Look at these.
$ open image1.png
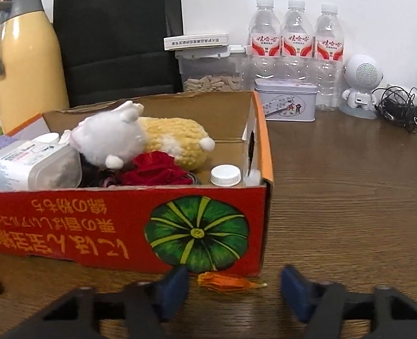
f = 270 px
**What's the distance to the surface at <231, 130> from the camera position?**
It's 34.8 cm away.

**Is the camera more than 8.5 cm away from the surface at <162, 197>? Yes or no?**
yes

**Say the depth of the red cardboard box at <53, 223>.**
Somewhere near 15.4 cm.

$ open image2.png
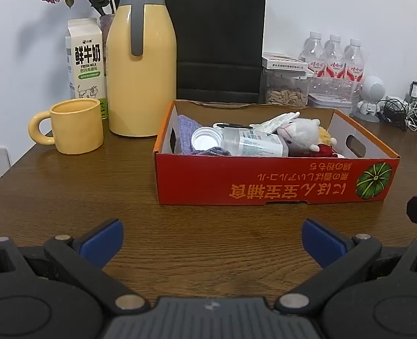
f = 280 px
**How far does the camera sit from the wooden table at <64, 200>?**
The wooden table at <64, 200> sits about 33.1 cm away.

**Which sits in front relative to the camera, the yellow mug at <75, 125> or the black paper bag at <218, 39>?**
the yellow mug

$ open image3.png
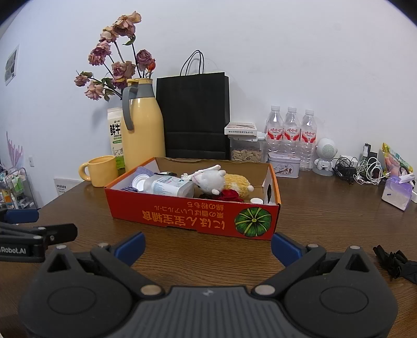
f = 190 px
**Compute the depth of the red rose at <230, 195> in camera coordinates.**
36.8 cm from the camera.

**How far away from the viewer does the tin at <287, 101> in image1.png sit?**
About 42.5 cm from the camera.

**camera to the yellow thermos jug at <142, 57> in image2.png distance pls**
Looks like 44.6 cm.

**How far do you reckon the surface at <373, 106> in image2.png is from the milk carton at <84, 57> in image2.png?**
About 77.6 cm apart.

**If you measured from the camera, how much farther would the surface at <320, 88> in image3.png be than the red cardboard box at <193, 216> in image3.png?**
The surface at <320, 88> in image3.png sits 23.9 cm further back.

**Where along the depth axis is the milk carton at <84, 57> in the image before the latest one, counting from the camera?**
I'd say 51.9 cm.

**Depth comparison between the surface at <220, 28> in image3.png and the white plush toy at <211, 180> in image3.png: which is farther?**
The more distant is the surface at <220, 28> in image3.png.

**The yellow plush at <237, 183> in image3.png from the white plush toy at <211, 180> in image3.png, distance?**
Approximately 7.6 cm.

